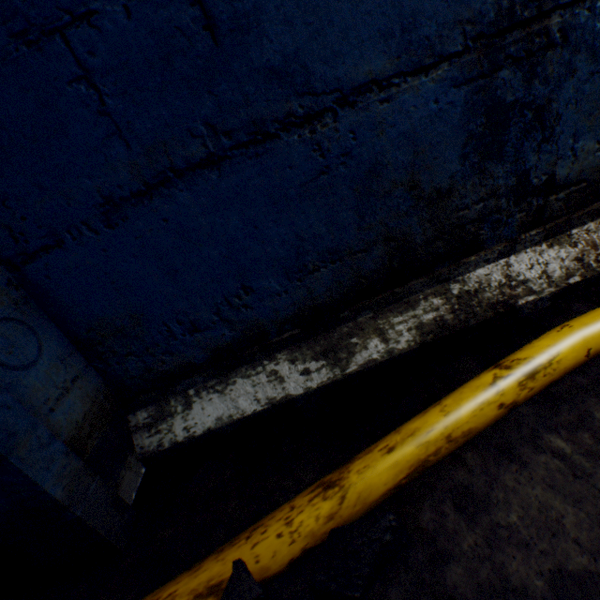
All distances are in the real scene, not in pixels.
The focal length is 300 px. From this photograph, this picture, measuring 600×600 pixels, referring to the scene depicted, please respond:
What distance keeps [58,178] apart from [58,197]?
0.13 ft

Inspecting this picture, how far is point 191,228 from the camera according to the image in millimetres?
695

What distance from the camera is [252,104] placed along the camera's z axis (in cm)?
61

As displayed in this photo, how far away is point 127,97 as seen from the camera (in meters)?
0.59

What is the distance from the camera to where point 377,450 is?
55 centimetres

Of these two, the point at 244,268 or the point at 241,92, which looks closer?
the point at 241,92

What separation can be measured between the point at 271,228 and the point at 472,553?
68 cm

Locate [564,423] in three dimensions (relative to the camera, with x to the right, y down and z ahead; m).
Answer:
(0.47, 0.22, 0.53)

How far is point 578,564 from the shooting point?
15.1 inches

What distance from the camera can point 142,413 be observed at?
2.79 feet

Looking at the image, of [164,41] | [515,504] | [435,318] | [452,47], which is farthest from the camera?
[435,318]

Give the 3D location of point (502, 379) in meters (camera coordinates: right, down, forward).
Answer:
(0.39, 0.15, 0.58)

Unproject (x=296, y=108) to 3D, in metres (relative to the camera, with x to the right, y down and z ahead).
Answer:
(-0.01, -0.40, 0.63)

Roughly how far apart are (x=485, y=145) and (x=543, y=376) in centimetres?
52

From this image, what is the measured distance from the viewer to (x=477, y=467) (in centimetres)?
52

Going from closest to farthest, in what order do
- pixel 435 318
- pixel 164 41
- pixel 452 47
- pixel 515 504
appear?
pixel 515 504 → pixel 164 41 → pixel 452 47 → pixel 435 318

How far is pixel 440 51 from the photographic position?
2.02 ft

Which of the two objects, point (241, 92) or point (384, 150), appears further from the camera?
point (384, 150)

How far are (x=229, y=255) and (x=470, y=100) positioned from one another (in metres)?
0.64

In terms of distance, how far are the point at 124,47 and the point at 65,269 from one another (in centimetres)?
48

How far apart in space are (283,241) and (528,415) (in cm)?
61

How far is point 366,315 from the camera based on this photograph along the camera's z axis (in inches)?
32.1

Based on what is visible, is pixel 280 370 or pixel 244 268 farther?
pixel 280 370
